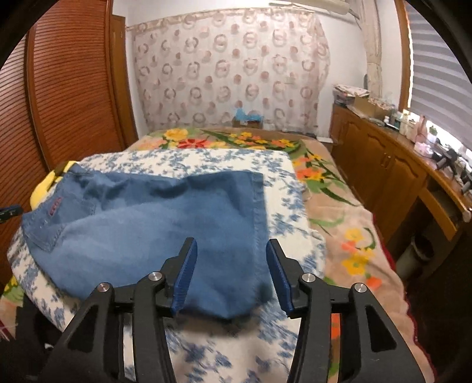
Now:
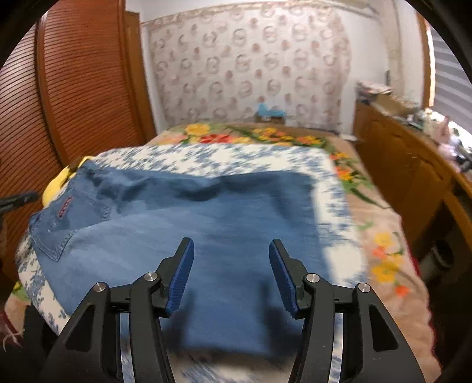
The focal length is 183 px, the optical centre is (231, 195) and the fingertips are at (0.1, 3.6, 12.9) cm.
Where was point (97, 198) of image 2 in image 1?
[84, 197]
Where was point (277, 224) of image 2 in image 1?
[230, 213]
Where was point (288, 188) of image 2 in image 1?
[240, 185]
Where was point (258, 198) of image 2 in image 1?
[216, 193]
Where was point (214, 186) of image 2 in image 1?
[181, 184]
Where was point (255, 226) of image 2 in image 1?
[213, 216]
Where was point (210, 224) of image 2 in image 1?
[177, 215]
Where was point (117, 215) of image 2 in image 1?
[101, 210]
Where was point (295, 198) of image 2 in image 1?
[246, 192]
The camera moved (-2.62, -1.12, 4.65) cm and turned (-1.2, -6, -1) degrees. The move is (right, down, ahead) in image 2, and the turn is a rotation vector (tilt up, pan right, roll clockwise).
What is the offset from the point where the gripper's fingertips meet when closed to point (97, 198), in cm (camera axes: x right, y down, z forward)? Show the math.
Match in image 1: (84, 197)
Lens distortion: too large to triangulate
Estimated depth ≈ 25.1 cm
Right of the camera ≈ -22.9 cm
Down from the camera ≈ 0.5 cm
From the fingertips = (right, down, depth) − fingertips = (-22.9, 0.5, 25.1) − (0.1, 3.6, 12.9) = (-23.0, -3.1, 12.2) cm
Between the fingers? no
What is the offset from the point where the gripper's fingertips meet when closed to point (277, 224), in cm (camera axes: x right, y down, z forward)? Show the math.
Match in image 1: (230, 213)
Lens distortion: small
Corrected for the turn = (230, 213) rotated by (1.2, 6, 1) degrees = (249, 209)
Shift in x = 249 − 277 = -28 px
Pixels from centre = 249 − 231 = 18 px
Depth = (focal length × move right − pixels from centre × move ahead) ÷ shift = (183 × (-2.62) − 18 × 4.65) ÷ (-28) = (-479.46 − 83.7) ÷ (-28) = -563.16 ÷ (-28) = 20.1 cm
Right of the camera ≈ 5.3 cm
Down from the camera ≈ 3.3 cm
From the fingertips = (right, down, depth) − fingertips = (5.3, 3.3, 20.1) − (0.1, 3.6, 12.9) = (5.2, -0.3, 7.2) cm
Between the fingers? no
